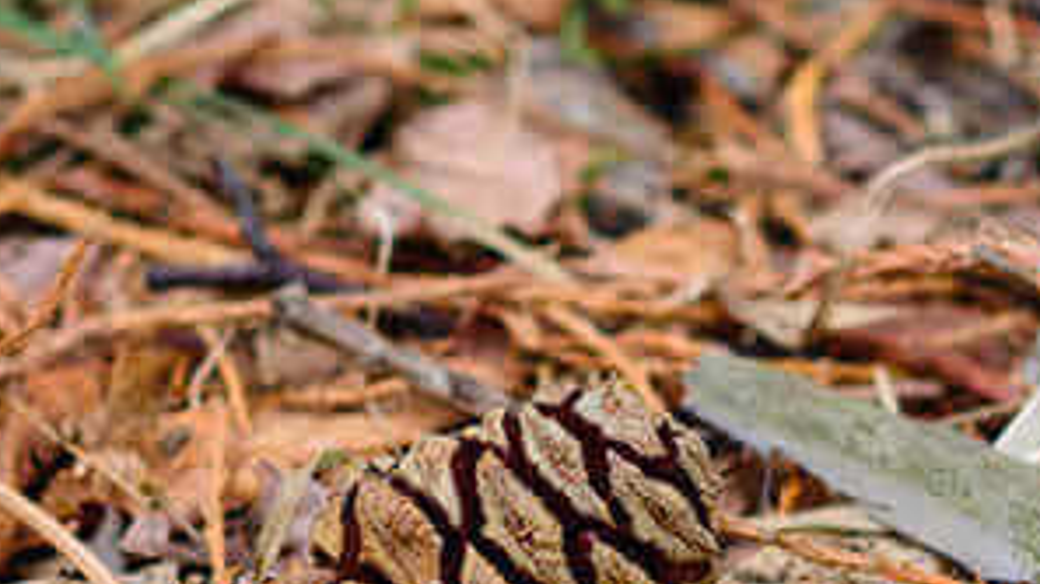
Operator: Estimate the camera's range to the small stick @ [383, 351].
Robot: 31.1 cm
